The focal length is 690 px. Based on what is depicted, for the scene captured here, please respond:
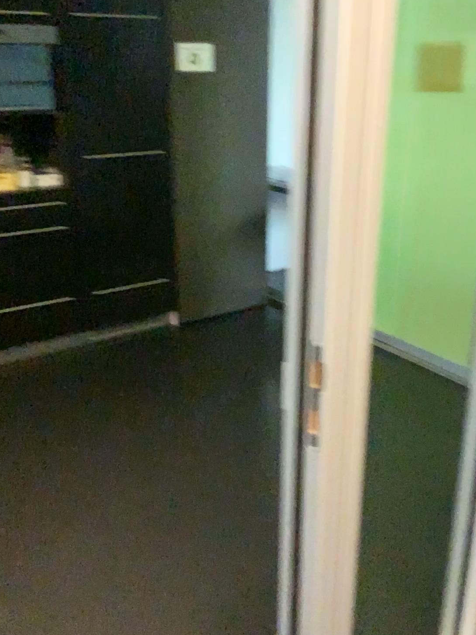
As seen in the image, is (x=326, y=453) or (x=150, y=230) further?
(x=150, y=230)

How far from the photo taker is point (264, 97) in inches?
158

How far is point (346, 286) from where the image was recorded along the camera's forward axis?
1.04 m

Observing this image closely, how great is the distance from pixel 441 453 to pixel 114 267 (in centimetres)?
195

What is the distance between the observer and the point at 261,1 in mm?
3834

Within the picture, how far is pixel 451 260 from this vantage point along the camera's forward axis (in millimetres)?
3452

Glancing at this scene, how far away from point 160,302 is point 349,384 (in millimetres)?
2939

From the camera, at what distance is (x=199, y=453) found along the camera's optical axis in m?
2.88

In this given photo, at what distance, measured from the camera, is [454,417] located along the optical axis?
3.10 metres

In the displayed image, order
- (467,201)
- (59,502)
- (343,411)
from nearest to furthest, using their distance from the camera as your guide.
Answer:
(343,411) → (59,502) → (467,201)

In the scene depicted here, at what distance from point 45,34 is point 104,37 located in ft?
0.97

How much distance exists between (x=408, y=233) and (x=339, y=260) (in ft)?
8.93

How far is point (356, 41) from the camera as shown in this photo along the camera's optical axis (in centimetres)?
91

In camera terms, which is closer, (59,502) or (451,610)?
(451,610)

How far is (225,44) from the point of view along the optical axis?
12.2 feet

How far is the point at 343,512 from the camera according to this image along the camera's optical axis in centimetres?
118

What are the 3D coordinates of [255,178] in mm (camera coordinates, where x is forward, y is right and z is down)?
(4094, 102, -828)

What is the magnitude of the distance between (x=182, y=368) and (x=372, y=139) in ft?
8.93

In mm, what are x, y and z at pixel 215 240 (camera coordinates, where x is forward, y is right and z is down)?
(4045, -130, -450)

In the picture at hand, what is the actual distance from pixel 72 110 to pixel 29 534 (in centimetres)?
202

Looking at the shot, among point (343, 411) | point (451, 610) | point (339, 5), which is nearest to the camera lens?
point (339, 5)

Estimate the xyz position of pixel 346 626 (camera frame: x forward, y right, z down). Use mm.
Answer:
(1271, 197, 560)

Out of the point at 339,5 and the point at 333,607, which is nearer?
the point at 339,5
